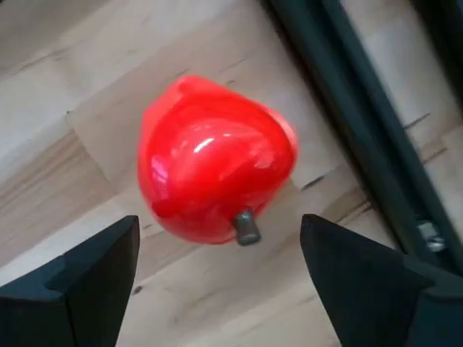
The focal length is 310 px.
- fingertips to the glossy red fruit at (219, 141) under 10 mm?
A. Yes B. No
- B
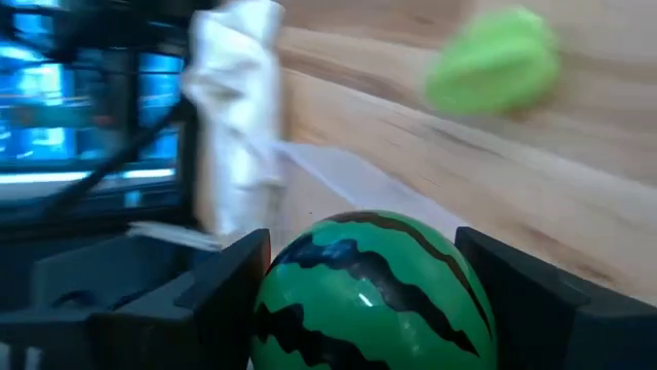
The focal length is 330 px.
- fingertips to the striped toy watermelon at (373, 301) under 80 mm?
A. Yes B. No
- A
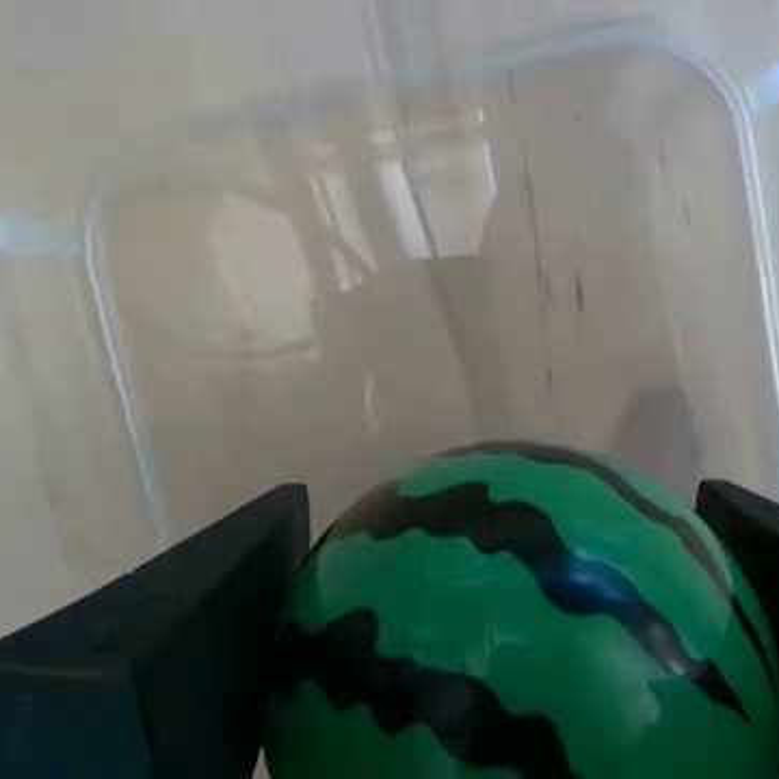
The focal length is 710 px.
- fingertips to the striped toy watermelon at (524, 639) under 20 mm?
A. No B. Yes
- A
